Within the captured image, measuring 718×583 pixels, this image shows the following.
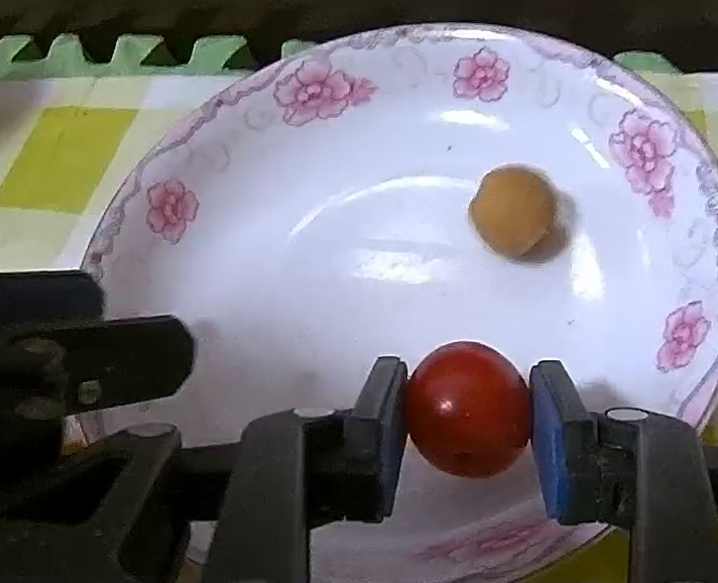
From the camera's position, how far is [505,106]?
23.4 centimetres

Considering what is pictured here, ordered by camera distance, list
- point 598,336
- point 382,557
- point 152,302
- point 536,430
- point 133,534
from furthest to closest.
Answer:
point 152,302 → point 598,336 → point 382,557 → point 536,430 → point 133,534

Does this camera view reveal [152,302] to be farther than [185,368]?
Yes

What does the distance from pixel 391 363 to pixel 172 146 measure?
134 millimetres

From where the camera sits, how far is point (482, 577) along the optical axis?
0.470 feet

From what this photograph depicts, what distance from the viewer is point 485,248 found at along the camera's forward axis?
0.218 metres

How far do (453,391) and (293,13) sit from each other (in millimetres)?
216

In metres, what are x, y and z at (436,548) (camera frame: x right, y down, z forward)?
(0.016, 0.057, 0.161)

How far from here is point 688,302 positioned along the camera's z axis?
173 millimetres

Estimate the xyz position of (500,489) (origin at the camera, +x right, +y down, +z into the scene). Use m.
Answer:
(0.032, 0.047, 0.172)

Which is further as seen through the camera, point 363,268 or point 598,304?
point 363,268

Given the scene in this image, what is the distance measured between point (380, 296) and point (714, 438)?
10.2cm

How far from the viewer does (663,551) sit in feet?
0.217

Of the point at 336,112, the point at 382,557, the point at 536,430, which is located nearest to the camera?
the point at 536,430

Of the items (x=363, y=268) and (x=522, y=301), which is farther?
(x=363, y=268)

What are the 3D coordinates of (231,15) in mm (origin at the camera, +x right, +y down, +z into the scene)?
(-58, -119, 311)

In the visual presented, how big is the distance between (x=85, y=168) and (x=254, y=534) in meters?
0.252

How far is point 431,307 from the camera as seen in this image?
214 millimetres

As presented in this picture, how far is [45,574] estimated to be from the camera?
6.3 centimetres

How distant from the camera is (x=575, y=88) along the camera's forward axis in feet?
0.714

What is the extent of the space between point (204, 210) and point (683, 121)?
150 millimetres

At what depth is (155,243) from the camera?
23.1 cm

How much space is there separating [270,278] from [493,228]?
71 mm
